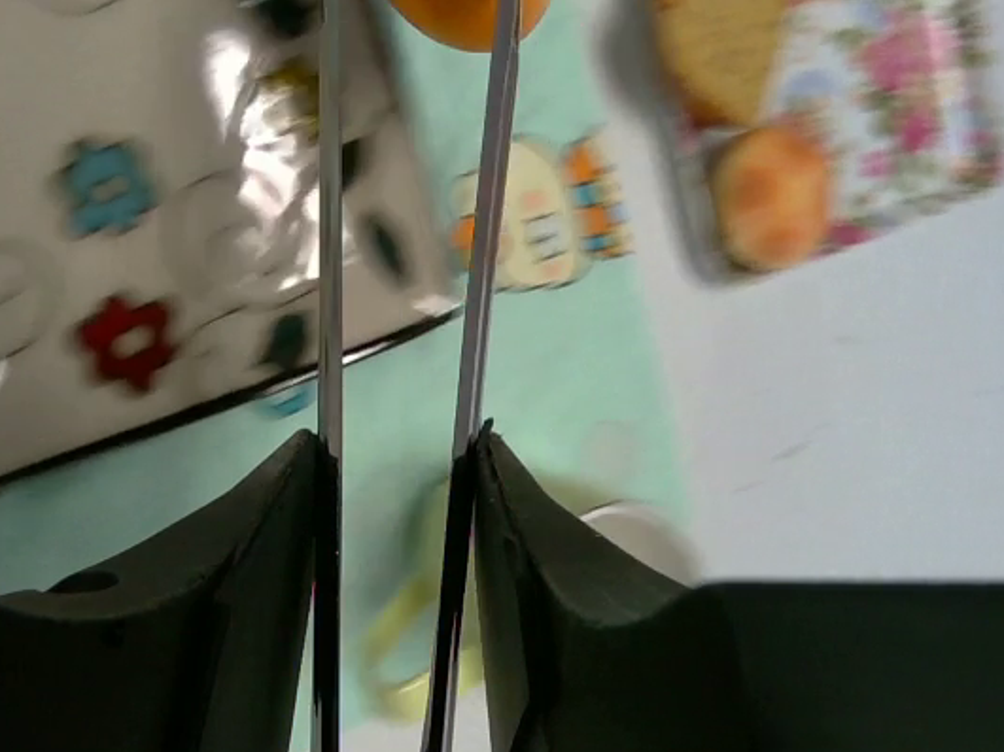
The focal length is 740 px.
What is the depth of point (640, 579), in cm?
7.8
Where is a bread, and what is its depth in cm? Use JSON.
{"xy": [772, 184], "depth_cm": 33.9}
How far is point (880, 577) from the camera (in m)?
0.44
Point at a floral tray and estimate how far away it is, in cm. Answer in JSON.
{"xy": [880, 70], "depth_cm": 39.7}
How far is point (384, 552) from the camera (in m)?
0.33
